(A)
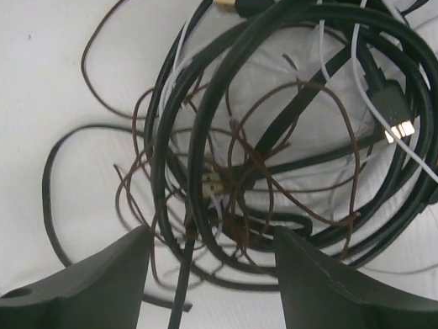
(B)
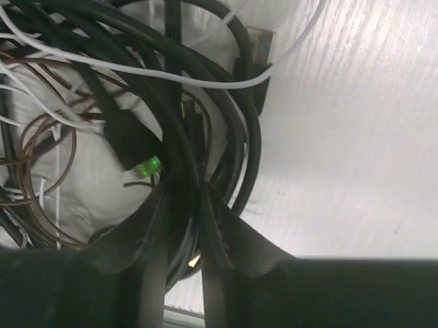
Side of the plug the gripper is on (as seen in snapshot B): right
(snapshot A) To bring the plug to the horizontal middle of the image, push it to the left.
